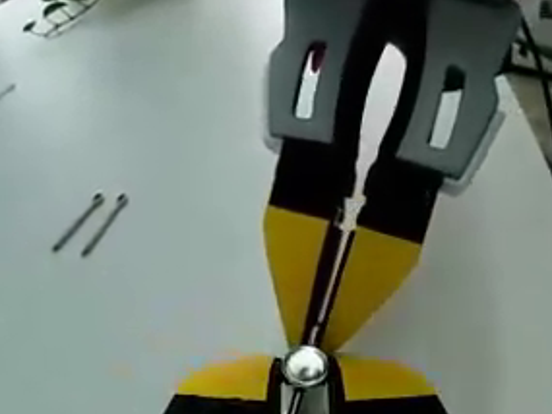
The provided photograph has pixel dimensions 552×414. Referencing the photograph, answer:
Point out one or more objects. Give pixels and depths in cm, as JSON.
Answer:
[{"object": "short metal pin", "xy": [305, 370], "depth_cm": 11.4}, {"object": "thin cotter pin", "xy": [332, 281], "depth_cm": 13.4}]

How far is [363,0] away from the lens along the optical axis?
0.388 ft

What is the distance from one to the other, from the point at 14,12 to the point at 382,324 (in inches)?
40.16

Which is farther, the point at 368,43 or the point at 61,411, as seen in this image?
the point at 61,411

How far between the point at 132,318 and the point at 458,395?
0.528 ft

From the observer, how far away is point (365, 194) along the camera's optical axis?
121mm

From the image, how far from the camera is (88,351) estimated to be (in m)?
0.181

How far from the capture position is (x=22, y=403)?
0.515 feet

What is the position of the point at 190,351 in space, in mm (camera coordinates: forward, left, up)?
(183, 41, -69)

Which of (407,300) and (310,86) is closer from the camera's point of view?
(310,86)

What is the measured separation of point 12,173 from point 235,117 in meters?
0.196

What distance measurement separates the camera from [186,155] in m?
0.293

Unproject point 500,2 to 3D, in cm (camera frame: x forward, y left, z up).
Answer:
(10.6, -7.2, 6.5)

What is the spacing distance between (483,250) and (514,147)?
4.80 inches

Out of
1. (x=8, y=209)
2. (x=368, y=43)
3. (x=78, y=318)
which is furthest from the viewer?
(x=8, y=209)

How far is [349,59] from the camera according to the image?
0.123m

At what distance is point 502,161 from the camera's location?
27.5cm

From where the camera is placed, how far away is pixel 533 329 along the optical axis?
0.576 ft
